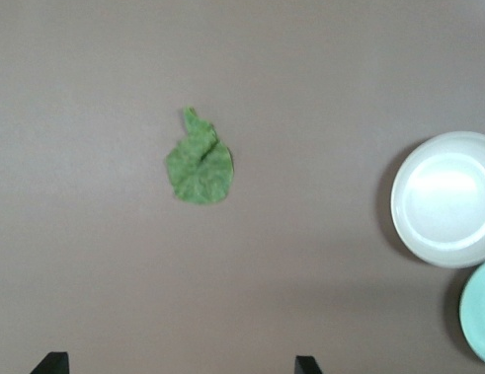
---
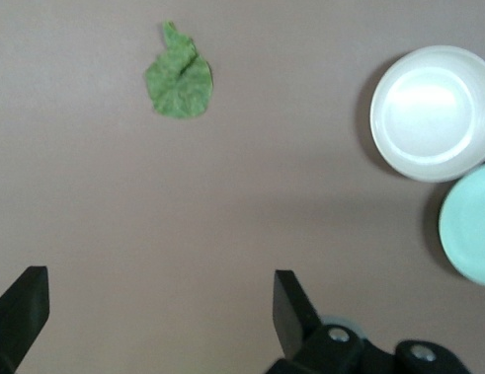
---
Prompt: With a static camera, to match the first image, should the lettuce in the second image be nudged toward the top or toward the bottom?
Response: toward the bottom

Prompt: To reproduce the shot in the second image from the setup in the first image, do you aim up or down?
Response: down

